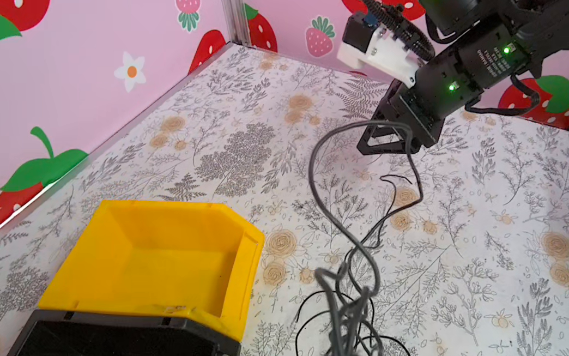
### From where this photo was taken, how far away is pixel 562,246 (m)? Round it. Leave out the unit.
0.42

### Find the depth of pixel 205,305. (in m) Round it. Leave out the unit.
0.44

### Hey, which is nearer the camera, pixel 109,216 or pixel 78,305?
pixel 78,305

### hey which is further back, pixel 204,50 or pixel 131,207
pixel 204,50

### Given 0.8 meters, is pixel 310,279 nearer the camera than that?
yes

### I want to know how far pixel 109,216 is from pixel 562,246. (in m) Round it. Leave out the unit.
0.55

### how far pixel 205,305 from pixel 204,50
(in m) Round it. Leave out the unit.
0.54

